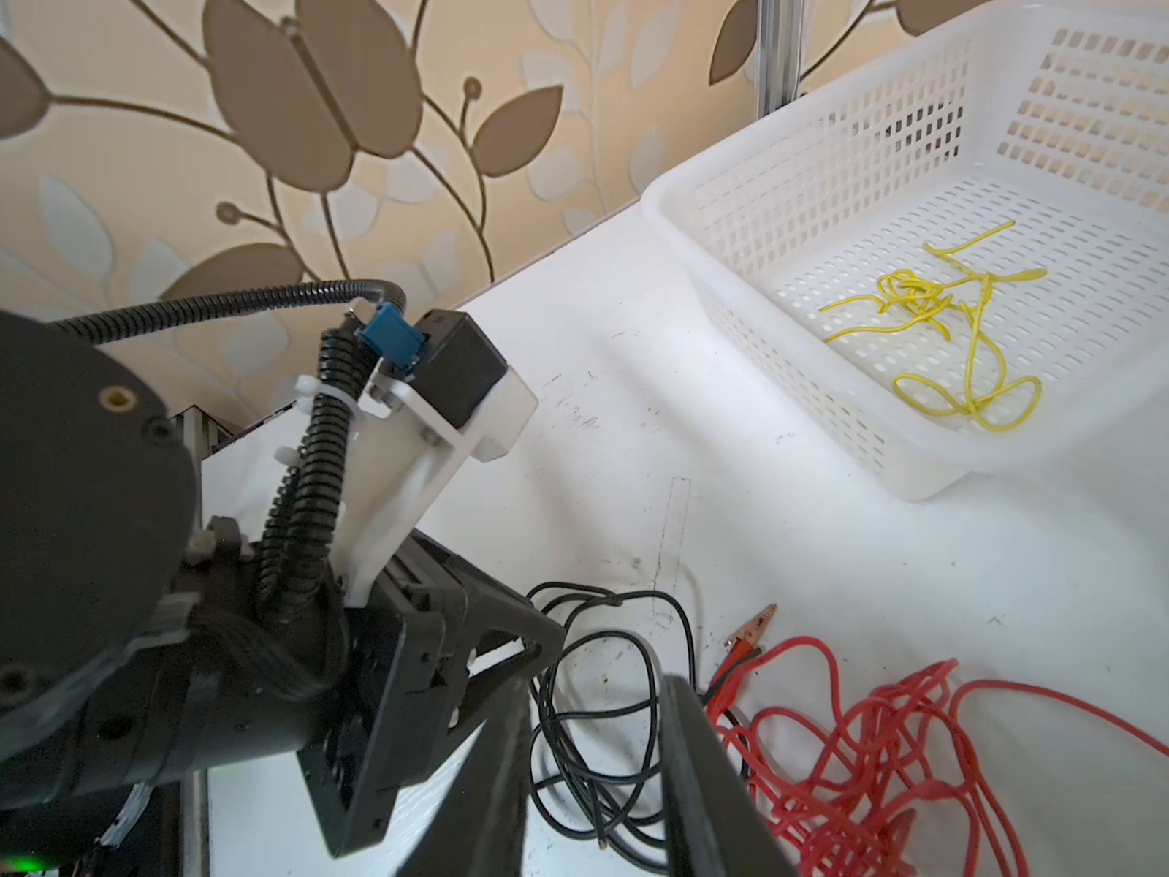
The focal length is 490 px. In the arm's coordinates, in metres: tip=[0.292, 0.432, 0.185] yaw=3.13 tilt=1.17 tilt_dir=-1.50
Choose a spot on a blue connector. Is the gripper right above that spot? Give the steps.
Blue connector: pixel (388, 333)
Going straight down, the gripper lands at: (665, 796)
Offset right in the picture ≈ -0.058 m
Offset up in the picture ≈ 0.094 m
Picture right, in the arm's axes = (cos(yaw), sin(yaw)) = (cos(3.13), sin(3.13)) = (-1.000, 0.012)
Picture up, in the arm's axes = (-sin(yaw), cos(yaw)) = (-0.012, -1.000)
Move = offset right * picture right + offset up * picture up = -0.058 * (-1.000, 0.012) + 0.094 * (-0.012, -1.000) = (0.057, -0.095) m
New position = tip + move = (0.292, 0.432) + (0.057, -0.095) = (0.349, 0.337) m
Distance to move = sqrt(0.057^2 + (-0.095)^2) = 0.111 m
Lined up (within 0.02 m)? 0.111 >= 0.02, so no
